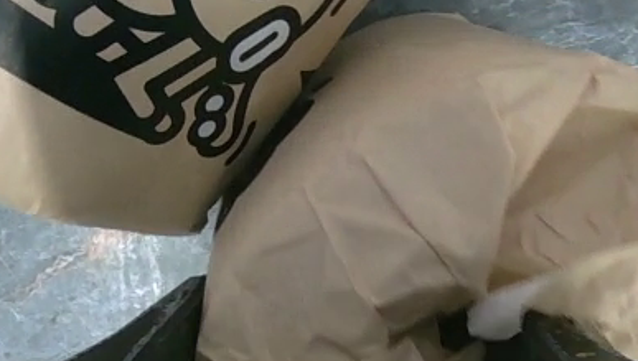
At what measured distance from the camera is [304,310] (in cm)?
11.6

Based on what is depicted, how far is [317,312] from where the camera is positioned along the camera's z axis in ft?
0.38

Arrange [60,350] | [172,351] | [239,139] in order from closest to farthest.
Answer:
[172,351], [239,139], [60,350]

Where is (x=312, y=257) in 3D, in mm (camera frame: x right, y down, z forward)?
(-1, 13, 116)

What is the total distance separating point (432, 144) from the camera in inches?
4.46

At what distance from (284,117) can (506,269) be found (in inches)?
2.31

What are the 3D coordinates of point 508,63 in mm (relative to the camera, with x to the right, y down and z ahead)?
(31, -19, 116)

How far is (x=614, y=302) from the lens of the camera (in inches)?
4.45

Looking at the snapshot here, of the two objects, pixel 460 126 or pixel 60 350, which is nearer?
pixel 460 126

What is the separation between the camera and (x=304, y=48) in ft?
0.45

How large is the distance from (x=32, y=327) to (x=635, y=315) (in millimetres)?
191

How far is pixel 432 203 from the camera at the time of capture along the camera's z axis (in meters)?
0.11

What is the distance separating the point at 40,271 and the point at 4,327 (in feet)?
0.08

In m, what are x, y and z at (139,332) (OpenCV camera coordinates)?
(-0.027, 0.023, 0.109)

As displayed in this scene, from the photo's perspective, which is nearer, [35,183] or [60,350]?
[35,183]

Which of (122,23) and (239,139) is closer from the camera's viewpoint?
(122,23)

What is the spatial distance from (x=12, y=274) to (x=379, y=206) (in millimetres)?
159

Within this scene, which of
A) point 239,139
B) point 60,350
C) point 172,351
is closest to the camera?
point 172,351

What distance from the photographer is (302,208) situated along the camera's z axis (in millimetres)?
118

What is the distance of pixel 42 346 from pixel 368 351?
0.16 meters

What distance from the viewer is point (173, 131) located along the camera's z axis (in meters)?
0.13

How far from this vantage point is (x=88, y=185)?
12.5 centimetres
